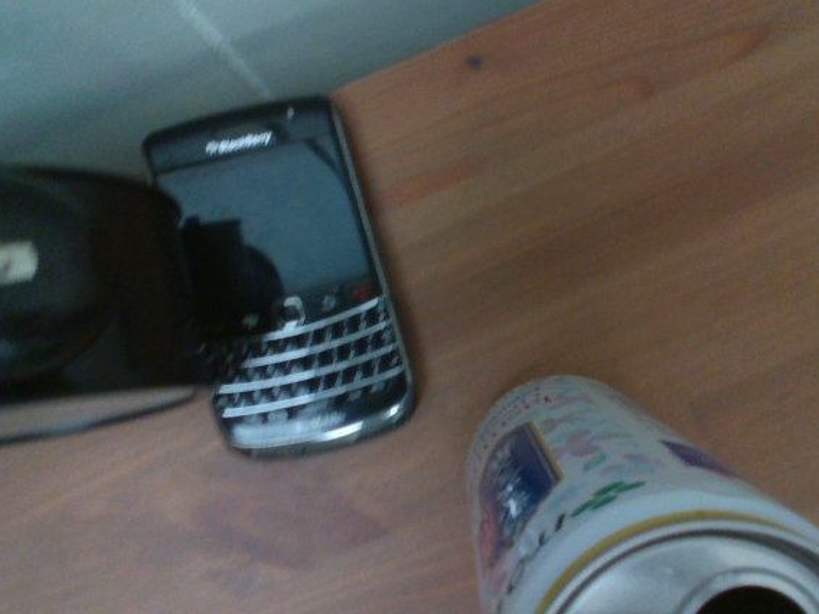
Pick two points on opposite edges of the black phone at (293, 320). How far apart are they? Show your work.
True size ≈ 10.7 cm
Edges: (237, 112), (327, 446)
Size in pixels = √((327 − 237)² + (446 − 112)²) = 346 px
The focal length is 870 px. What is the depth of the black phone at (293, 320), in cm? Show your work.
Depth = focal length × true size ÷ size in pixels = 870 × 10.7 ÷ 346 = 26.9 cm
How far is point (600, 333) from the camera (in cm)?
27.9
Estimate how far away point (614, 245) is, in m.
0.281
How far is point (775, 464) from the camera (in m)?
0.276
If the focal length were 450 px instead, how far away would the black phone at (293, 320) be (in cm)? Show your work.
Depth = focal length × true size ÷ size in pixels = 450 × 10.7 ÷ 346 = 13.9 cm
